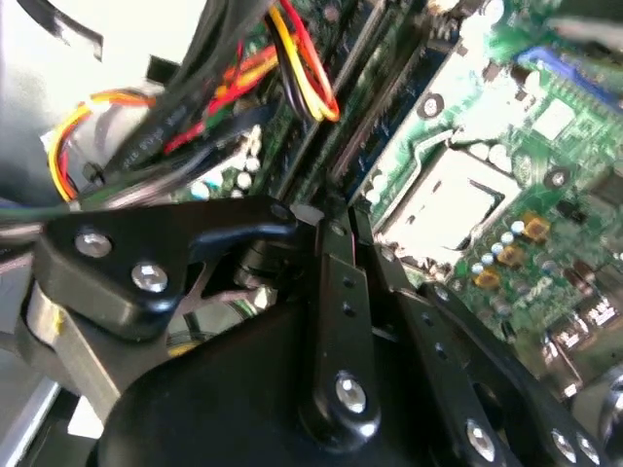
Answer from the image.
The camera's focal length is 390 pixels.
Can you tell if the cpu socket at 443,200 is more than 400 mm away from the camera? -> No
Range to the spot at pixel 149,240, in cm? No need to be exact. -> I'd estimate 8 cm.
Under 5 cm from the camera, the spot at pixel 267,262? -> No
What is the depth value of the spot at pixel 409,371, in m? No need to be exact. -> About 0.08 m.
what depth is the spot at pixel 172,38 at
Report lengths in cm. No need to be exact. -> 10 cm from the camera.
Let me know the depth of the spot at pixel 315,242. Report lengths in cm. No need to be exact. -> About 12 cm.
